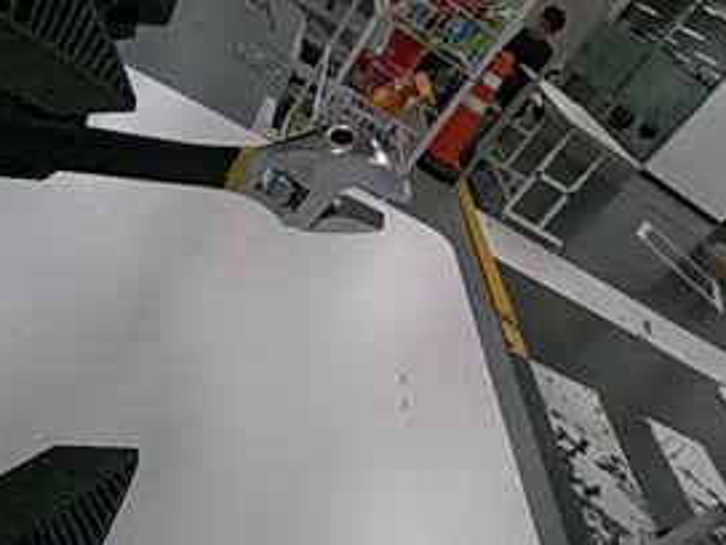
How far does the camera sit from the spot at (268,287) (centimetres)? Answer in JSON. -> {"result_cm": 60.9}
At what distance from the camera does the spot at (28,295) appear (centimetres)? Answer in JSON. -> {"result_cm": 43.3}
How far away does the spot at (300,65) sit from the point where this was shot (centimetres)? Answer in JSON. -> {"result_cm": 201.8}
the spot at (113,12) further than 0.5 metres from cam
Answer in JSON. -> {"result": false}
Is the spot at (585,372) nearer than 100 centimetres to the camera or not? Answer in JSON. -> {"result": false}
